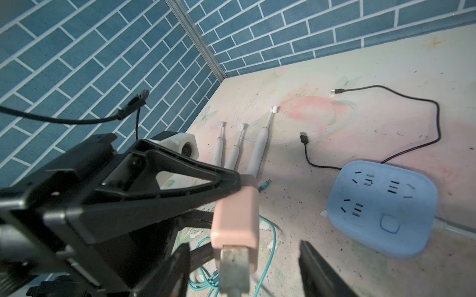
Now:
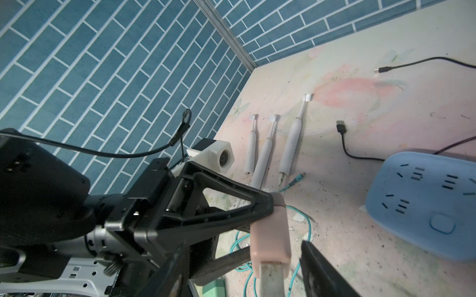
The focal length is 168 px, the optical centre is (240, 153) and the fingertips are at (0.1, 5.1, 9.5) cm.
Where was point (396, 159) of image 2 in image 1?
[351, 166]
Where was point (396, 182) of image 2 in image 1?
[351, 187]
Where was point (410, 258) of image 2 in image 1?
[365, 259]
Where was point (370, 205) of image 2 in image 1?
[330, 209]
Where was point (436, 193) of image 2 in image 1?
[384, 197]
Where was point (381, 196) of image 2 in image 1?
[339, 200]
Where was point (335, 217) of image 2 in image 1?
[298, 223]
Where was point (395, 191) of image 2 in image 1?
[351, 196]
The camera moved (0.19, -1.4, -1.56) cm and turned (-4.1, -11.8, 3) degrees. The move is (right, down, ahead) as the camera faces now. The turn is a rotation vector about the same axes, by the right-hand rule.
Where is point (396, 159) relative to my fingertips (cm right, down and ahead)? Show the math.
Match in image 1: (351, 166)
Lens distortion: small
Corrected for the turn = (351, 166) rotated by (4.1, 11.8, -3) degrees = (410, 147)
Parallax in x = 410 - 396 = 14 px
Pixels from centre = 410 - 240 = 170 px
Depth = (focal length · move right - pixels from centre · move ahead) / parallax = (168 · 0.19 - 170 · (-1.56)) / 14 = (31.92 - (-265.2)) / 14 = 297.12 / 14 = 21.2 cm
Right of the camera ≈ 19.9 cm
Down from the camera ≈ 0.6 cm
Offset = (right, down, depth) - fingertips = (19.9, 0.6, 21.2) - (0.1, 5.1, 9.5) = (19.8, -4.5, 11.7) cm
Between the fingers? no
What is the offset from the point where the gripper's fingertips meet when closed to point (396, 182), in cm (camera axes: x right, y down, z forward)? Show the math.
Match in image 1: (351, 187)
Lens distortion: small, but non-square pixels can throw off triangulation
Depth ≈ 20.7 cm
Right of the camera ≈ 19.3 cm
Down from the camera ≈ 3.2 cm
Offset = (right, down, depth) - fingertips = (19.3, 3.2, 20.7) - (0.1, 5.1, 9.5) = (19.2, -1.9, 11.2) cm
Between the fingers? no
